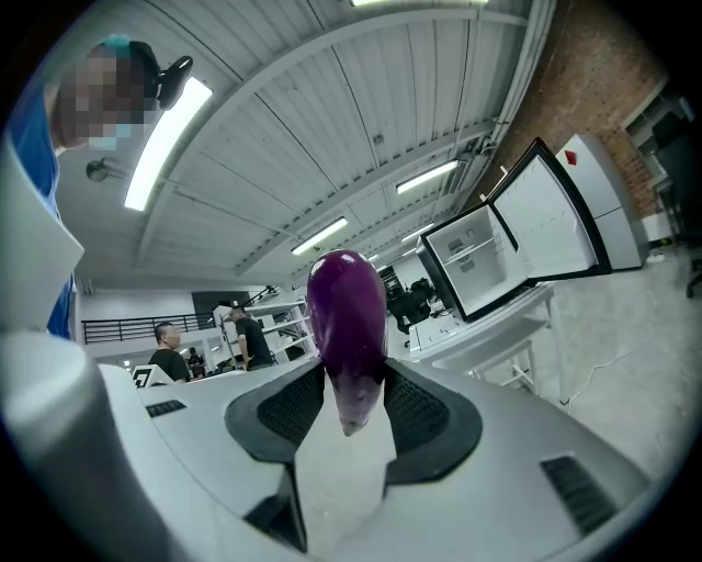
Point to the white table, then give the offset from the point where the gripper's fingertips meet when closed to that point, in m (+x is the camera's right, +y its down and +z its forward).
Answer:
[483,330], offset (0.544, 0.161, 0.466)

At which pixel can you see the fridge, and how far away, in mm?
(475, 263), 842 mm

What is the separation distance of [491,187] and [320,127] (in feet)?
12.35

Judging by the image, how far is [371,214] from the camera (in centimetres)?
357.7

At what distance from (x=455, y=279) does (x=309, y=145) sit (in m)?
1.97

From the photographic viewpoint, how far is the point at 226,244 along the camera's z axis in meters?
2.32

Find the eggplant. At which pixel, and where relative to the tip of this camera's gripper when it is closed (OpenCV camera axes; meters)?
(348, 317), offset (0.004, -0.034, -0.027)

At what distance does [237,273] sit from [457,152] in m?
5.02

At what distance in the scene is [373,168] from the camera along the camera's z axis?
2.27 meters

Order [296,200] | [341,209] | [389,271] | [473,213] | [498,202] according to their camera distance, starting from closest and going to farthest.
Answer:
[498,202], [473,213], [296,200], [341,209], [389,271]

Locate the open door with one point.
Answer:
(554,220)

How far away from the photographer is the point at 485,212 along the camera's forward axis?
26.84 inches

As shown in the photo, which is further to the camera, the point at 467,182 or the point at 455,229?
the point at 467,182

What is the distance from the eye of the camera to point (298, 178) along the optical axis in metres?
1.91

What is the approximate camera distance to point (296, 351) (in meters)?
5.09

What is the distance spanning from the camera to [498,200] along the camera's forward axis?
56.4cm

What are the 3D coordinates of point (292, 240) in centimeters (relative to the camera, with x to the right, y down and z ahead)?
(-122.9, -77.0, 313.9)

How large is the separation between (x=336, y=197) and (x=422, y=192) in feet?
7.53

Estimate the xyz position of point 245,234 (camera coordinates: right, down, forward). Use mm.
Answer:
(-1767, -735, 2360)

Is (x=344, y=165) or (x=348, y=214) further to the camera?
(x=348, y=214)

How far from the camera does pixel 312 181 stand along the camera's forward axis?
6.750ft
